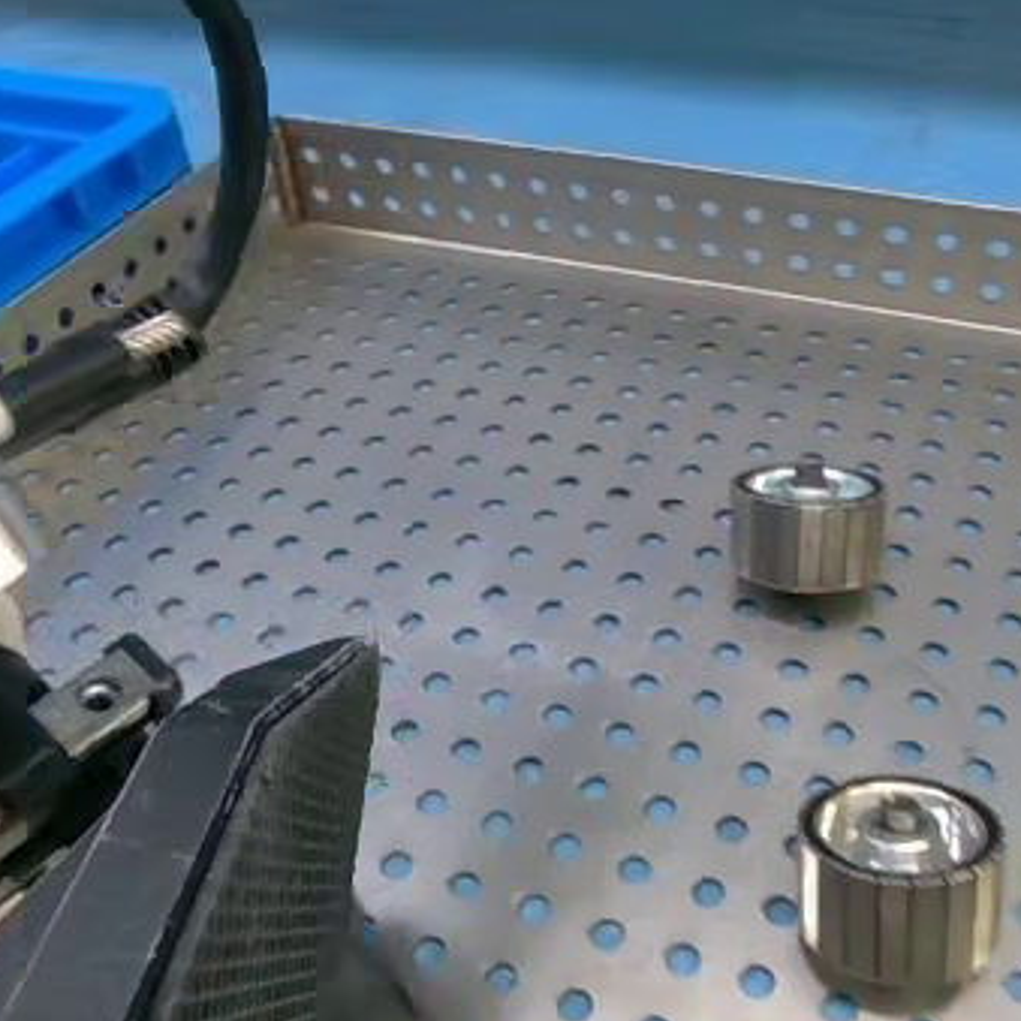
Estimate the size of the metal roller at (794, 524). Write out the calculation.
Actual span: about 3.4 cm
Edge pixels: (733, 524), (883, 524)
Span in the image = 883 - 733 = 150 px
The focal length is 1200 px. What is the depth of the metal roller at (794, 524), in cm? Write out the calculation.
Depth = focal length * actual span / span in the image = 1200 * 3.4 / 150 = 27.2 cm
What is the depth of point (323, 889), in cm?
8.5
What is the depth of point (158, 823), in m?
0.07
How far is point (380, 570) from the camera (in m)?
0.31
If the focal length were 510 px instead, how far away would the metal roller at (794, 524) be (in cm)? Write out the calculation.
Depth = focal length * actual span / span in the image = 510 * 3.4 / 150 = 11.6 cm
